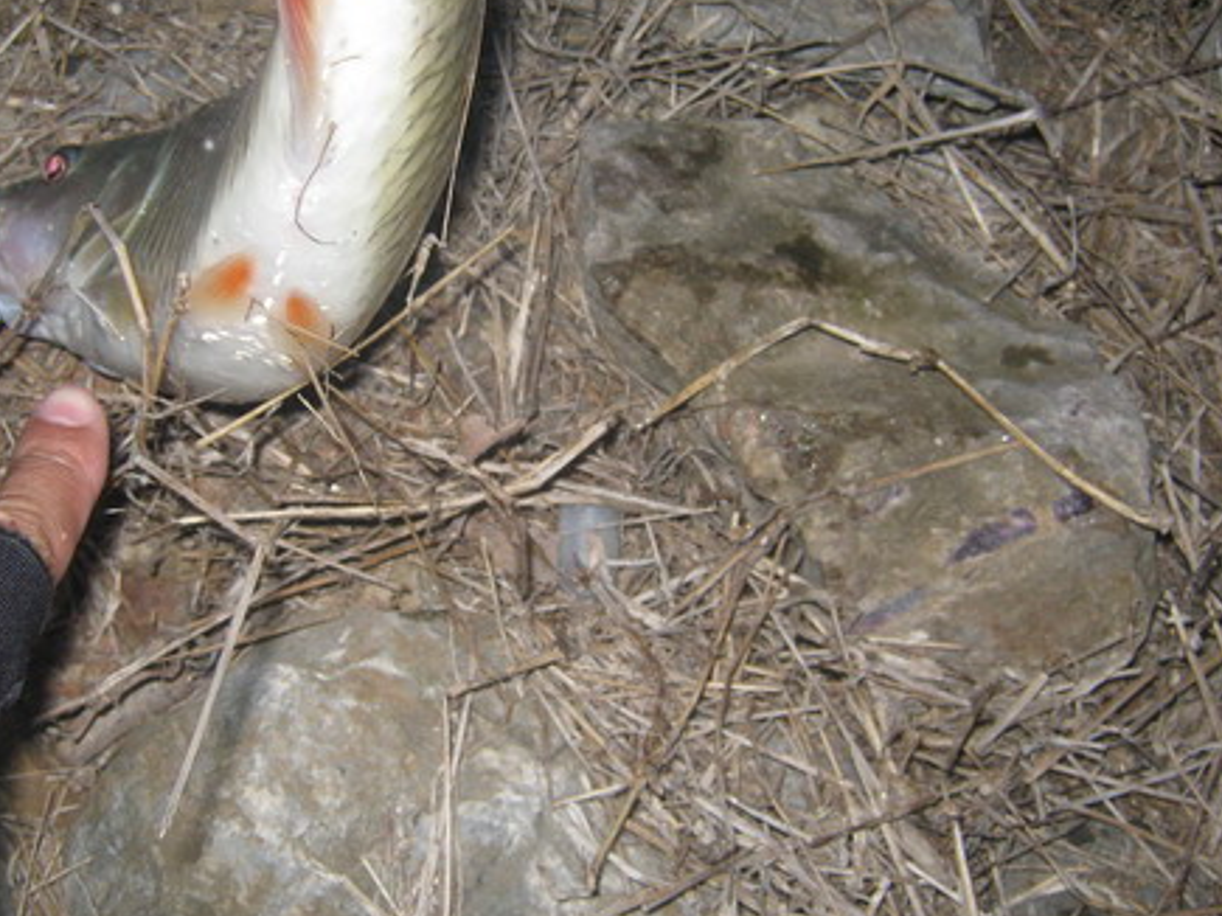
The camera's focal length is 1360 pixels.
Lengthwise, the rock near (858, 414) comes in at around 19.0 centimeters.
